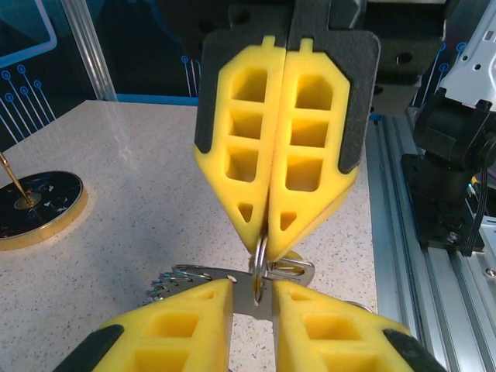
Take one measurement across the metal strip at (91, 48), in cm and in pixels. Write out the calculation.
Physical size ≈ 5.3 cm
Edge pixels: (80, 53), (100, 46)
Size in the image = √((100 − 80)² + (53 − 46)²) = 21 px
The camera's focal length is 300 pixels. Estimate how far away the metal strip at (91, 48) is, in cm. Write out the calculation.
Depth = focal length × physical size / size in the image = 300 × 5.3 / 21 = 75.7 cm
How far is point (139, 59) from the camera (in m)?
0.77
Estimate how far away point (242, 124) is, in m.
0.10
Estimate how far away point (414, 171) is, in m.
0.47
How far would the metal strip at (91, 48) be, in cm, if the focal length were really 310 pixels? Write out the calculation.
Depth = focal length × physical size / size in the image = 310 × 5.3 / 21 = 78.2 cm
